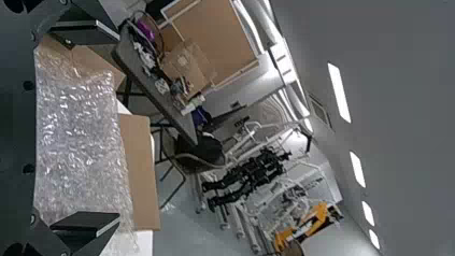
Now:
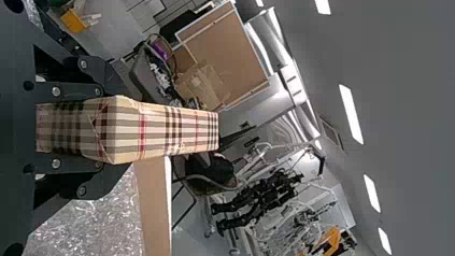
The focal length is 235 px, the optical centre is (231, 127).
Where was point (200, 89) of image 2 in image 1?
[187, 69]
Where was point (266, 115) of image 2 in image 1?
[256, 94]
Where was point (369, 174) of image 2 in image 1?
[355, 152]
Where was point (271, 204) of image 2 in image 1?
[260, 181]
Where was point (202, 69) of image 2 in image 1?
[188, 48]
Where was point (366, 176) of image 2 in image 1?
[352, 154]
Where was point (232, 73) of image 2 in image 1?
[221, 52]
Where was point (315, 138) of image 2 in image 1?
[305, 116]
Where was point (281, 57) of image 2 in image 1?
[271, 35]
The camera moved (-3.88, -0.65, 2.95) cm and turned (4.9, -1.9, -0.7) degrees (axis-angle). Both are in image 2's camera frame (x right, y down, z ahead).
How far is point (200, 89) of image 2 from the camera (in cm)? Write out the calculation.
Match in image 1: (187, 69)
Lens distortion: small
With the camera's turn undone = (187, 69) rotated by (-4.9, 1.9, 0.7) degrees = (196, 90)
Shift in x = 196 − 200 = -4 px, too small to triangulate
Estimated depth ≈ 190.1 cm
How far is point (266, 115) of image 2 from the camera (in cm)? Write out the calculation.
Match in image 1: (256, 94)
Lens distortion: small
With the camera's turn undone = (256, 94) rotated by (-4.9, 1.9, 0.7) degrees = (264, 115)
Shift in x = 264 − 266 = -2 px, too small to triangulate
Estimated depth ≈ 519.3 cm
